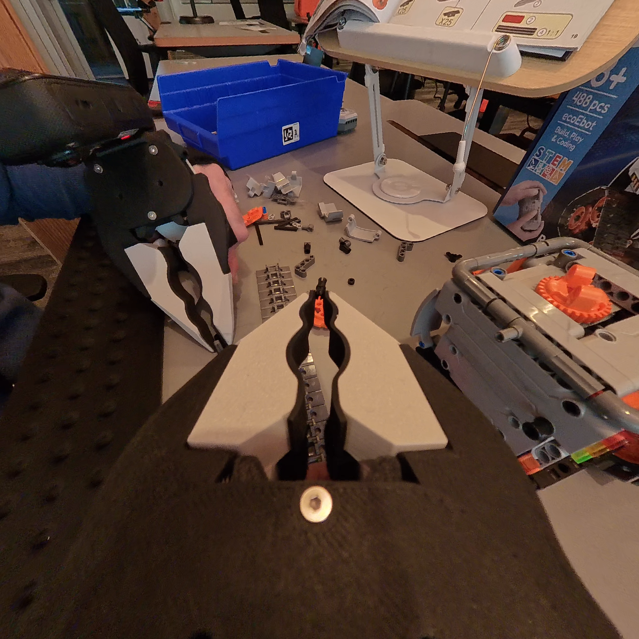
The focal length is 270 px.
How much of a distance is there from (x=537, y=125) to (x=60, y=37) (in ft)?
18.750

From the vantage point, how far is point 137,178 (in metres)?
0.187

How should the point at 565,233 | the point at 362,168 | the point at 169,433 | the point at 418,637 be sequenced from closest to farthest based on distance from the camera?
the point at 418,637 → the point at 169,433 → the point at 565,233 → the point at 362,168

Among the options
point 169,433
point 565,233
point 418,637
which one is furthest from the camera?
point 565,233

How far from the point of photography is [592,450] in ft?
0.322

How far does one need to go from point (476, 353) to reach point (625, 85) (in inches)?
11.75

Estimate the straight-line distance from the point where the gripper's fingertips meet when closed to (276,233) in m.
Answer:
0.234

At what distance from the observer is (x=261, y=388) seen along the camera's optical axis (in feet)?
0.254

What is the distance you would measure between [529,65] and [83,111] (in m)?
0.324

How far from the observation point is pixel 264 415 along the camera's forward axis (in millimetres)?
70

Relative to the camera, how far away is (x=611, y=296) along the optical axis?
13.2 cm

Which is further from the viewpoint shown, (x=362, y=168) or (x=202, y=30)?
(x=202, y=30)

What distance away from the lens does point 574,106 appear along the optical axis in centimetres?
26.7

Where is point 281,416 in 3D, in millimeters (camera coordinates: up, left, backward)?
(-25, 10, -69)

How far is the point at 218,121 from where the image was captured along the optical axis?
0.405 meters

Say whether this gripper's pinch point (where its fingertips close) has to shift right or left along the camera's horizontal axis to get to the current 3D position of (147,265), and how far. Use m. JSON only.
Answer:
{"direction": "left", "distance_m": 0.132}

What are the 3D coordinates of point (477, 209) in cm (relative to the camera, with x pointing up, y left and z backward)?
(16.0, -22.9, -38.9)

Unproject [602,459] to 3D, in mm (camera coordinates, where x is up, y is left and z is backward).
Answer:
(-92, -186, -176)

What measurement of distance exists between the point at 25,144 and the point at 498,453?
0.658 ft

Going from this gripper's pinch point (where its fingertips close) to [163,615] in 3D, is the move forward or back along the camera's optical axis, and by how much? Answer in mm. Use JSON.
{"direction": "back", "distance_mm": 115}

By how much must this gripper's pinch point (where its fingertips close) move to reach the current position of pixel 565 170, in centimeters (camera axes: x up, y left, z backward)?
(14.1, -25.8, -12.9)

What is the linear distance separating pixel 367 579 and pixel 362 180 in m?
0.490

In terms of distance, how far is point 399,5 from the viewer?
278 mm

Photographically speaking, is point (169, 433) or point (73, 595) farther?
point (169, 433)

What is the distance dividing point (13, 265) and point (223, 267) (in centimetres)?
210.3

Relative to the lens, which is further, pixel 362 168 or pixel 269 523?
pixel 362 168

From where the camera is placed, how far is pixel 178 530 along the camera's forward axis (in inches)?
1.81
